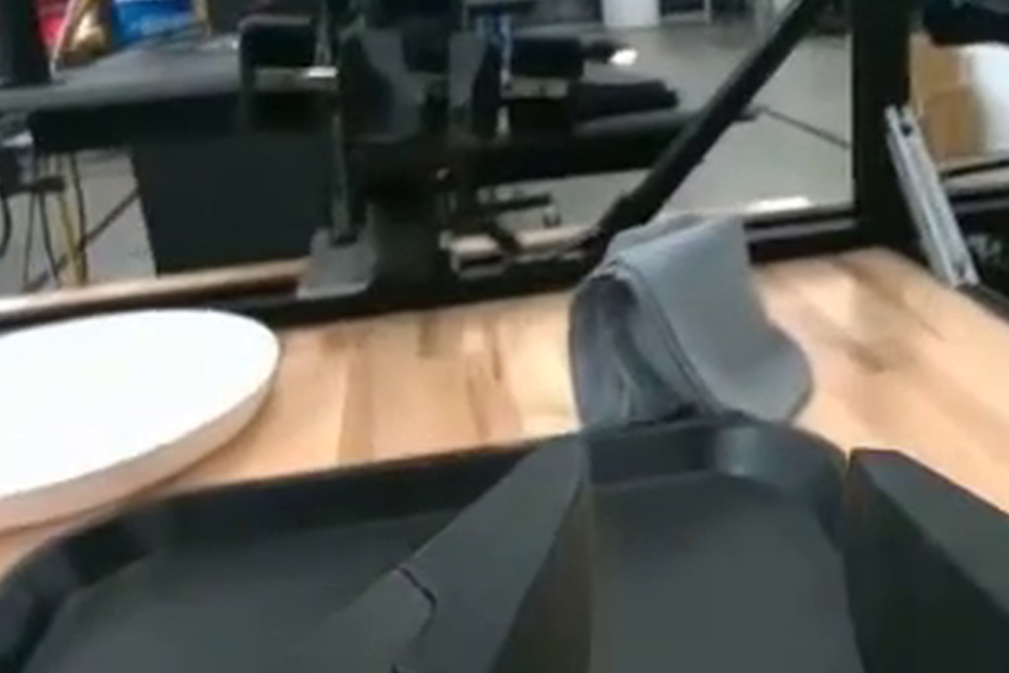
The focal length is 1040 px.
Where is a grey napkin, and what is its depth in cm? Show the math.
Position in the image: (675, 342)
Edges: (568, 324), (763, 317)
Size in pixels = √((763 - 568)² + (324 - 317)²) = 195 px
Real size ≈ 10.7 cm
Distance from the camera = focal length · real size / size in pixels = 1040 · 10.7 / 195 = 57.1 cm
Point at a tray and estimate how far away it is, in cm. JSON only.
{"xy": [164, 601], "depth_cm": 42.3}
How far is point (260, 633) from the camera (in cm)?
39.9
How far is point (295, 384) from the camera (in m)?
0.648
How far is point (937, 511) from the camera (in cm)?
8.6
